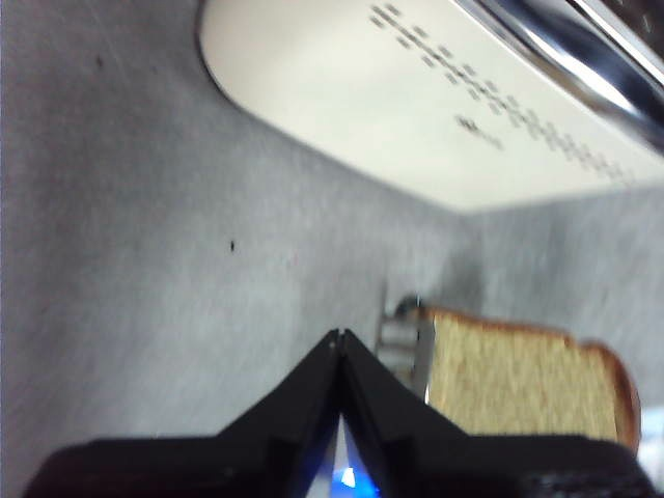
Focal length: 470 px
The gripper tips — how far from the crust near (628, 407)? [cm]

20.2 centimetres.

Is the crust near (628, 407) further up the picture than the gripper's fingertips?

No.

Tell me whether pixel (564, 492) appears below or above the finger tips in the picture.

Below.

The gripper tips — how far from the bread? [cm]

21.1 centimetres.

